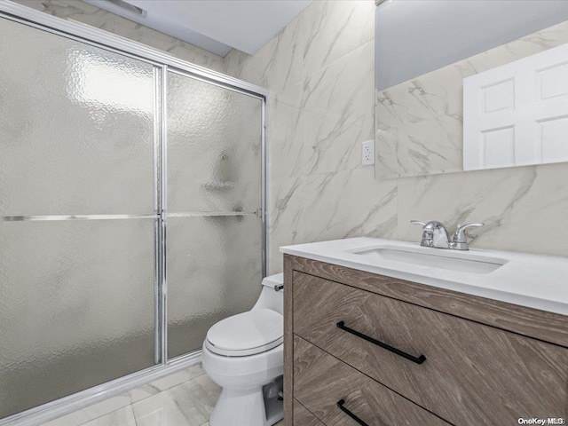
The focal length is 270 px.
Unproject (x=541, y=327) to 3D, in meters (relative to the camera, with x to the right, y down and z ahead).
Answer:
(0.45, 0.20, 0.48)

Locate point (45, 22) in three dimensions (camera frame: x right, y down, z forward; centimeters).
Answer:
(-112, -90, 129)

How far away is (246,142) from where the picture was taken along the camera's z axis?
208cm

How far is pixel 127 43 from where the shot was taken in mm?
1513

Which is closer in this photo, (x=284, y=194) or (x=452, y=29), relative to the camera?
(x=452, y=29)

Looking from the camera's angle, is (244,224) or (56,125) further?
(244,224)

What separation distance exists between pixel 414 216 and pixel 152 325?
1.59 meters

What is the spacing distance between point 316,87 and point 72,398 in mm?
2183

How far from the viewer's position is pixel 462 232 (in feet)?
3.37

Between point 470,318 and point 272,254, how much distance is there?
5.42ft

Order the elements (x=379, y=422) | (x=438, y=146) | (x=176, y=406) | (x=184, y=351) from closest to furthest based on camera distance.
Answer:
(x=379, y=422)
(x=438, y=146)
(x=176, y=406)
(x=184, y=351)

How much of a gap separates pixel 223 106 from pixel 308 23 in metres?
0.78

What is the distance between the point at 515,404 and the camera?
51 centimetres

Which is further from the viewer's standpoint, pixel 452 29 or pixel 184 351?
pixel 184 351

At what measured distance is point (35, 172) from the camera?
1.30 meters

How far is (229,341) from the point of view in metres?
1.20

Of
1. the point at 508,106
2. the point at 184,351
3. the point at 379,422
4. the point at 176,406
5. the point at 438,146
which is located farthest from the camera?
the point at 184,351

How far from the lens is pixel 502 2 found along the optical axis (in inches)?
39.5

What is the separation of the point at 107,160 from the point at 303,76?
1296 millimetres

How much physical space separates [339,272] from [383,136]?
2.72 feet

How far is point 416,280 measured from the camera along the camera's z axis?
64 centimetres

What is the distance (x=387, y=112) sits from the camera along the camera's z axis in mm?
1341

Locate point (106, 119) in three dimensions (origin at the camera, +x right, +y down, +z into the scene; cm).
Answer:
(-95, -50, 147)
